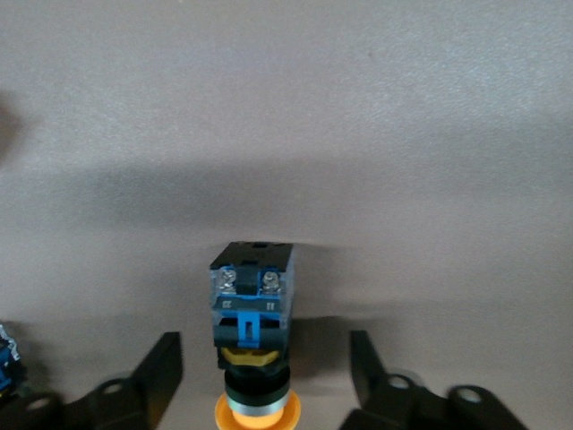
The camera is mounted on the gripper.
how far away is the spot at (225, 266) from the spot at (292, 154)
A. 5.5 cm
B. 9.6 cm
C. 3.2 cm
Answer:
A. 5.5 cm
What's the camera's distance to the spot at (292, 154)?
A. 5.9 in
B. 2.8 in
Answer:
A. 5.9 in
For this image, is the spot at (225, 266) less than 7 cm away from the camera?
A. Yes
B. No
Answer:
B. No
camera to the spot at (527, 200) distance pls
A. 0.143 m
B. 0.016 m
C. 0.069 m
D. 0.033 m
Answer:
A. 0.143 m
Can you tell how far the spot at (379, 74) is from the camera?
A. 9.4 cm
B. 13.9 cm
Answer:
B. 13.9 cm
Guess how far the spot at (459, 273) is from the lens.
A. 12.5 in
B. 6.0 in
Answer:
B. 6.0 in
